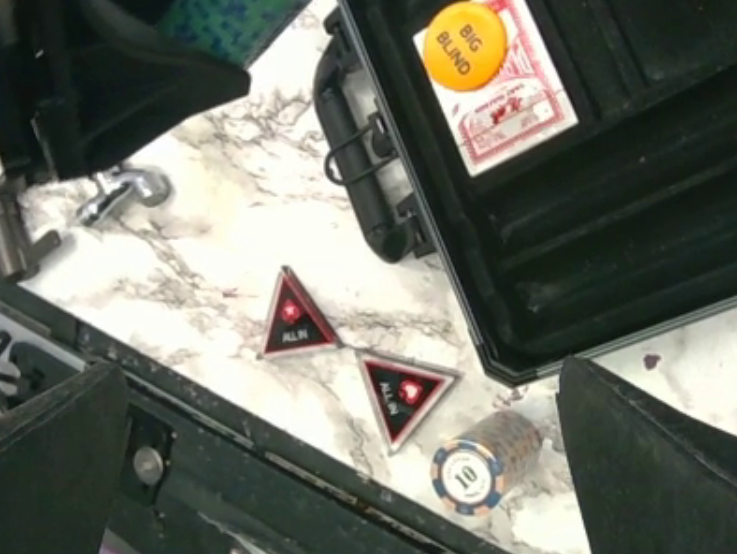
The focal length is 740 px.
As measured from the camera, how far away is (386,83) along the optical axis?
0.411m

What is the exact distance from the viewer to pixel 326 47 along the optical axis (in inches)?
19.14

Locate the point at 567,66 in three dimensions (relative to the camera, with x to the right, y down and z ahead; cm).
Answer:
(10.5, -11.1, 38.6)

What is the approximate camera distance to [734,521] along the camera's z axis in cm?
7.7

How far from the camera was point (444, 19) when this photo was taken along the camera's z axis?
41.1cm

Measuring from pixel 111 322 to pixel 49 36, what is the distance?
42.3cm

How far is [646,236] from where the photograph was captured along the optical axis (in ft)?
1.242

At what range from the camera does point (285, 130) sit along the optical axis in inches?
19.87

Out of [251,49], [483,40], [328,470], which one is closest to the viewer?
[251,49]

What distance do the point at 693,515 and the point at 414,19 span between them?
0.382 meters

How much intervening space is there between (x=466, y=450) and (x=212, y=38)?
232 mm

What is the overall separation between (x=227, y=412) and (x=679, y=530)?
48.2 centimetres

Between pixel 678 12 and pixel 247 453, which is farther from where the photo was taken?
pixel 247 453

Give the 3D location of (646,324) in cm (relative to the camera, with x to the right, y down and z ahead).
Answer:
(13.2, 2.3, 34.7)

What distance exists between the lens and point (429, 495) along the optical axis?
0.462 m

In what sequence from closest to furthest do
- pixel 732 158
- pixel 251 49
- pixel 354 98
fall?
pixel 251 49, pixel 732 158, pixel 354 98

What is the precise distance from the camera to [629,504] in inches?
4.23

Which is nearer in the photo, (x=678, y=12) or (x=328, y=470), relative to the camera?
(x=678, y=12)

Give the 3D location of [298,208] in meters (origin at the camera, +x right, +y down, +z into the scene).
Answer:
(-0.048, -0.046, 0.502)

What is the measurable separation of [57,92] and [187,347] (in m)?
0.350

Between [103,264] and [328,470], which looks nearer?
[328,470]

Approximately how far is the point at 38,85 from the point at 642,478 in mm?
212

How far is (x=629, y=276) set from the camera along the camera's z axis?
38.4cm
